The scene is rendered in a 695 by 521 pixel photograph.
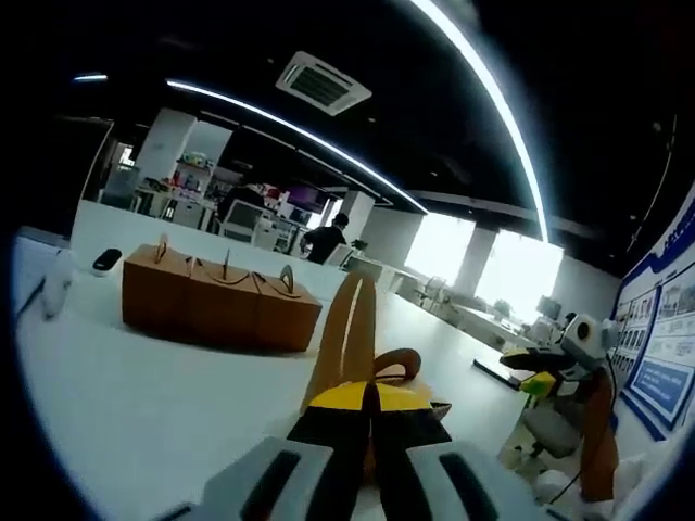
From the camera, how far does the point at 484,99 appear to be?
1.591m

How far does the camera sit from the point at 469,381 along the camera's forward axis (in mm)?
451

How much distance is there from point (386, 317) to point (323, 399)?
0.664 metres

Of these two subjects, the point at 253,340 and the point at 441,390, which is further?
the point at 441,390

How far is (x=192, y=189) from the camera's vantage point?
268.6cm

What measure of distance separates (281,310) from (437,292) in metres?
4.888

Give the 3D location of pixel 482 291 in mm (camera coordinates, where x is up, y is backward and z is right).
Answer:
(-275, -4425, 2522)

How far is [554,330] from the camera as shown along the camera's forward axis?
1.859 m

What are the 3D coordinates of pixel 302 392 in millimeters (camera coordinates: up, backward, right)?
(-137, -245, -75)

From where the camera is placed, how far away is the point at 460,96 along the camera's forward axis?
1710 mm

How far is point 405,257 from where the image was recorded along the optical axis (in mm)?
5576

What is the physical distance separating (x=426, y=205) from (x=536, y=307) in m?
3.542

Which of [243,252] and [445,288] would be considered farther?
[445,288]

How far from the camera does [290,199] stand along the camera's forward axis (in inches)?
129.40

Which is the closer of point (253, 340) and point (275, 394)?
point (275, 394)

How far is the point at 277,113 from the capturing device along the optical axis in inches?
115.24

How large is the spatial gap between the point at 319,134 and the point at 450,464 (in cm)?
452.7
